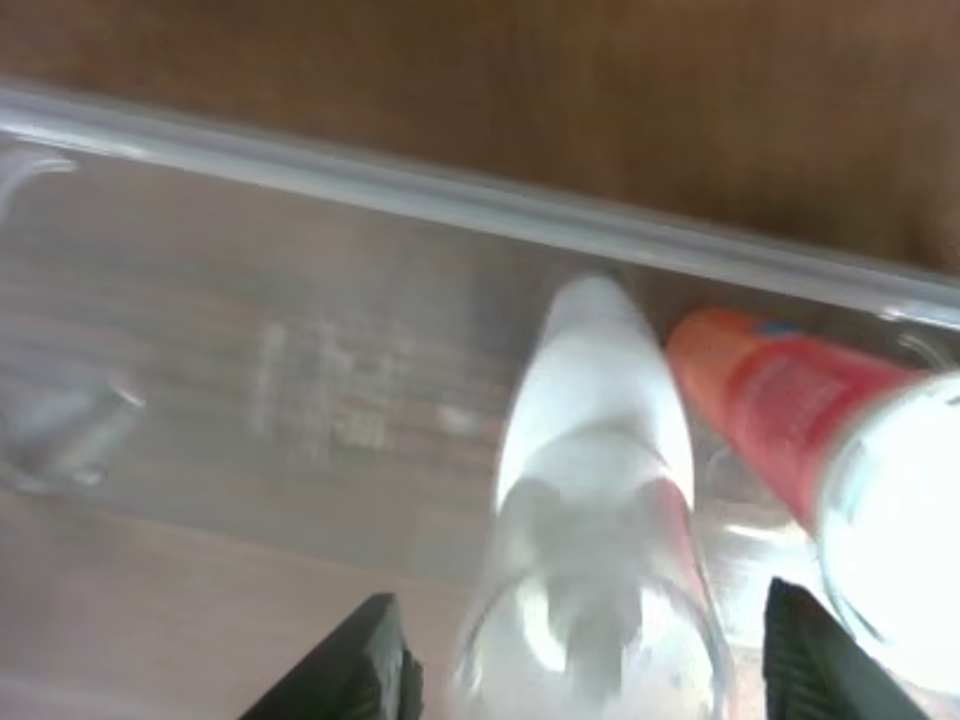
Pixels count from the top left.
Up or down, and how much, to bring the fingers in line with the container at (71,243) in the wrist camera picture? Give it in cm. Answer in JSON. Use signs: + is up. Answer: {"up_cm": 1.0}
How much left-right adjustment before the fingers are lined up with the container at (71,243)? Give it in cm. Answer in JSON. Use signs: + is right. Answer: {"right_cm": -13.9}
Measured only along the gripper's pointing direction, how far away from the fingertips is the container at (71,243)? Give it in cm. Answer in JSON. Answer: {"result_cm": 13.8}
